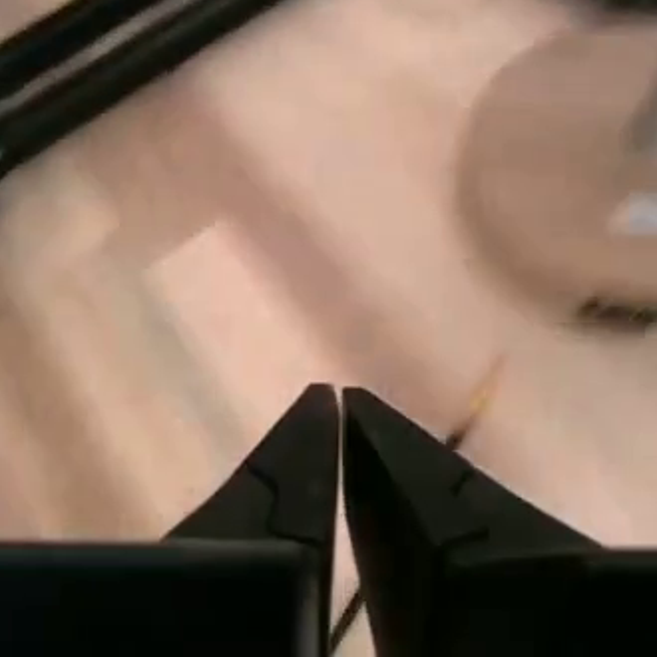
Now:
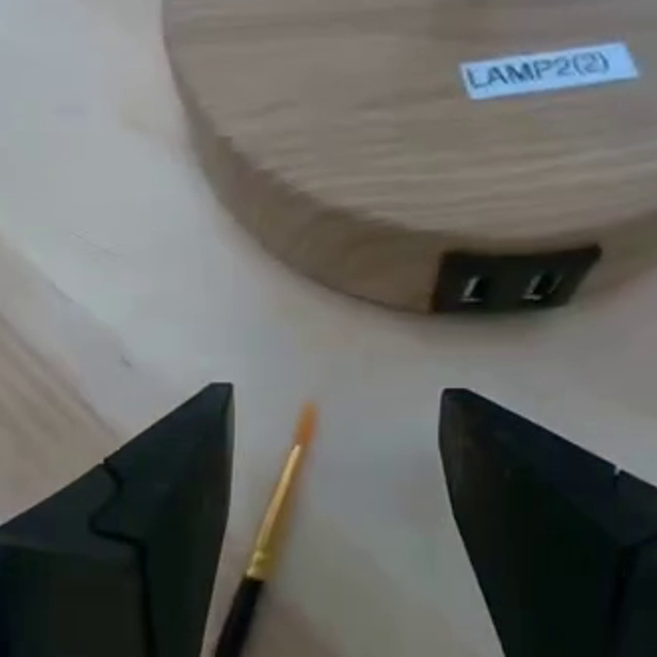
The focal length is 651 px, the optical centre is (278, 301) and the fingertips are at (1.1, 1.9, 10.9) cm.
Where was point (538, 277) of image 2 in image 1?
[636, 312]
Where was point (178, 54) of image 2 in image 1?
[477, 169]
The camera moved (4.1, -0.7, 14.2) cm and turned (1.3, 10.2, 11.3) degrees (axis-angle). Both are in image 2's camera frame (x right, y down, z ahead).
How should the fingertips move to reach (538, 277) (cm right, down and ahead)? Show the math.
In image 1: (636, 312)
Lens distortion: too large to triangulate
Depth by eye ≈ 12.0 cm
Right of the camera = (x - centre x) · depth / focal length = (538 - 278) · 12.0 / 651 = 4.8 cm
Down from the camera = (y - centre y) · depth / focal length = (277 - 301) · 12.0 / 651 = -0.4 cm
From the fingertips = (right, down, depth) - fingertips = (4.8, -0.4, 12.0) - (1.1, 1.9, 10.9) = (3.7, -2.3, 1.1) cm
Between the fingers? no
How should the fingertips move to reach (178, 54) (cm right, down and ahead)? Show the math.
In image 1: (477, 169)
Lens distortion: small
Without the rotation = (477, 169) rotated by (-1.3, -10.2, -11.3) degrees = (329, 165)
Shift in x = 329 - 178 = 151 px
Pixels from centre = 329 - 278 = 51 px
Depth = (focal length · move right - pixels from centre · move ahead) / shift = (651 · 4.1 - 51 · 14.2) / 151 = (2669.1 - 724.2) / 151 = 1944.9 / 151 = 12.9 cm
Right of the camera = (x - centre x) · depth / focal length = (178 - 278) · 12.9 / 651 = -2.0 cm
Down from the camera = (y - centre y) · depth / focal length = (54 - 301) · 12.9 / 651 = -4.9 cm
From the fingertips = (right, down, depth) - fingertips = (-2.0, -4.9, 12.9) - (1.1, 1.9, 10.9) = (-3.1, -6.8, 2.0) cm
Between the fingers? no
